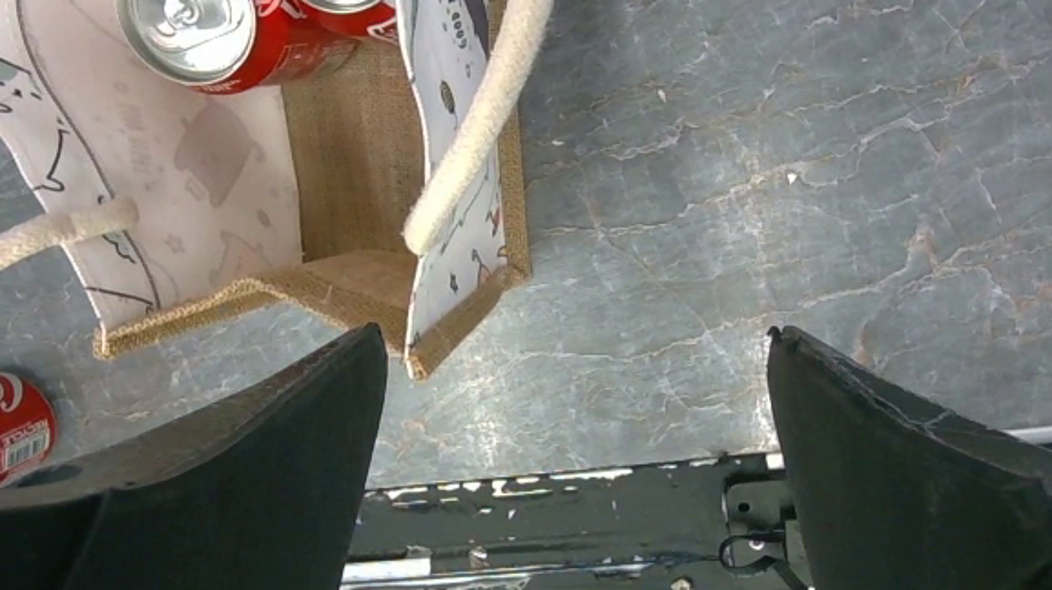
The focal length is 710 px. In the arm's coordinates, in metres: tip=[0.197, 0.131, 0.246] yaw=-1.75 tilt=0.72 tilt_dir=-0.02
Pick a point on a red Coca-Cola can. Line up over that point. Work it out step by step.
Red Coca-Cola can: at (208, 15)
Spot straight below the gripper: (638, 225)
Offset right in the picture ≈ -0.156 m
Offset up in the picture ≈ 0.092 m
Picture right, in the arm's axes = (cos(yaw), sin(yaw)) = (cos(-1.75), sin(-1.75)) = (-0.178, -0.984)
Picture up, in the arm's axes = (-sin(yaw), cos(yaw)) = (0.984, -0.178)
Move = offset right × picture right + offset up × picture up = -0.156 × (-0.178, -0.984) + 0.092 × (0.984, -0.178) = (0.118, 0.137) m
New position = tip + move = (0.197, 0.131) + (0.118, 0.137) = (0.315, 0.268) m
Distance to move = √(0.118² + 0.137²) = 0.181 m
Lined up before moving (within 0.02 m)? 0.181 ≥ 0.02, so no
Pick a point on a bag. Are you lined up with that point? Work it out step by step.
Bag: at (387, 133)
Spot straight below the gripper: (638, 225)
Offset right in the picture ≈ -0.135 m
Offset up in the picture ≈ 0.049 m
Picture right, in the arm's axes = (cos(yaw), sin(yaw)) = (cos(-1.75), sin(-1.75)) = (-0.178, -0.984)
Picture up, in the arm's axes = (-sin(yaw), cos(yaw)) = (0.984, -0.178)
Move = offset right × picture right + offset up × picture up = -0.135 × (-0.178, -0.984) + 0.049 × (0.984, -0.178) = (0.072, 0.124) m
New position = tip + move = (0.197, 0.131) + (0.072, 0.124) = (0.269, 0.255) m
Distance to move = √(0.072² + 0.124²) = 0.143 m
Lined up (within 0.02 m)? 0.143 ≥ 0.02, so no
